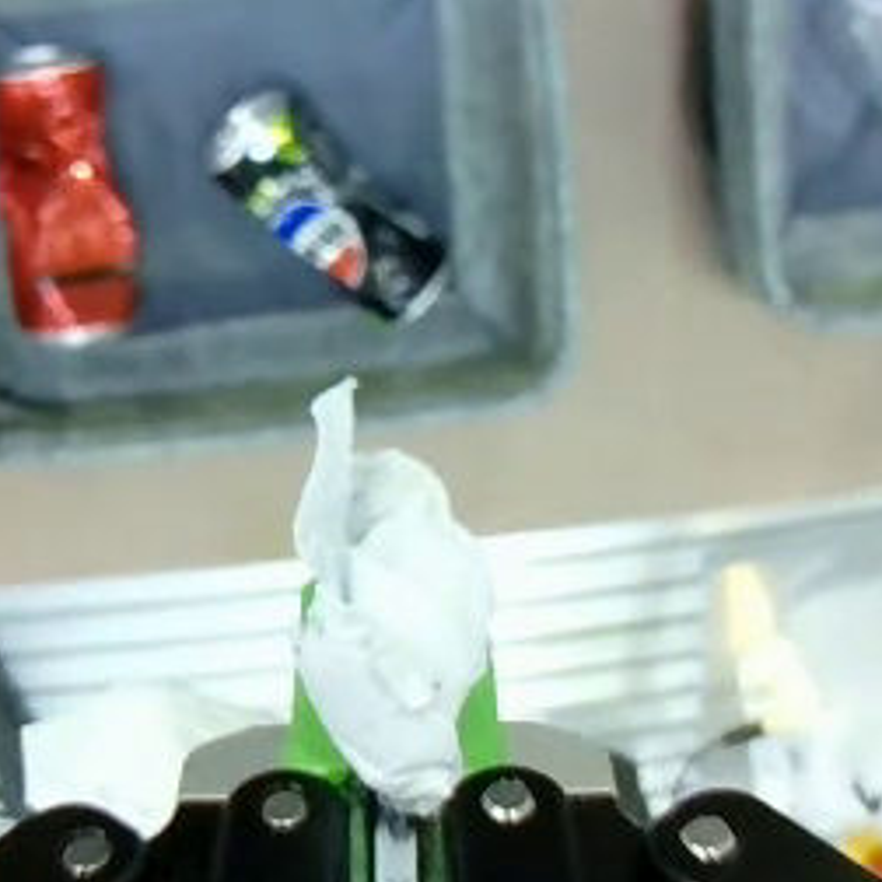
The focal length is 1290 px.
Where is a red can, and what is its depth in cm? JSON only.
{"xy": [61, 190], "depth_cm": 54.9}
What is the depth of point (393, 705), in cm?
11.8
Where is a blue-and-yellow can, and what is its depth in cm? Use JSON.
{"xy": [327, 208], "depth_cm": 55.5}
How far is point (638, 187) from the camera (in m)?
0.599
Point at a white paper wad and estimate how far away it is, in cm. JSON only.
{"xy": [379, 593], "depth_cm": 12.4}
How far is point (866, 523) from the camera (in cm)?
81.8
